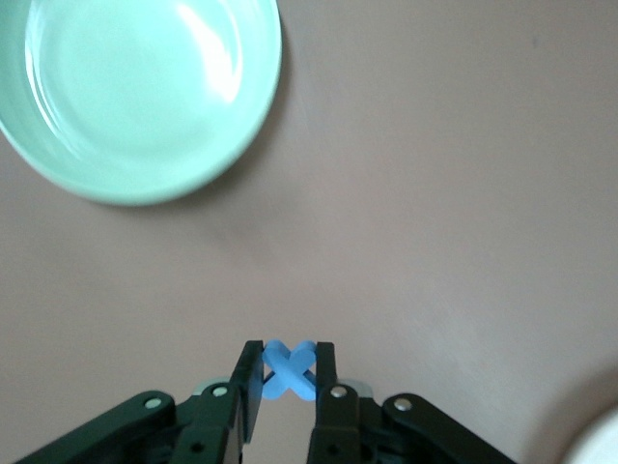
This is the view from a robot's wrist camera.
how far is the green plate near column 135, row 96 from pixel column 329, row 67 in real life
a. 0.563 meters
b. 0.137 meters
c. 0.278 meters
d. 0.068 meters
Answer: b
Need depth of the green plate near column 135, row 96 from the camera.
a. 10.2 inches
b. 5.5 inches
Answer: a
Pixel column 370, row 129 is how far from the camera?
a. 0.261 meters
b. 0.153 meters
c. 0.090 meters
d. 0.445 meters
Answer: a
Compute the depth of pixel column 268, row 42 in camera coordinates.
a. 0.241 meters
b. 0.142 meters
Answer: a
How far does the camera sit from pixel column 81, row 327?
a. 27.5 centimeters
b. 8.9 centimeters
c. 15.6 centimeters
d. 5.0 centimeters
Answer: a
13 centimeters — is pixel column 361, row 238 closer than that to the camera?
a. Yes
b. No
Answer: b
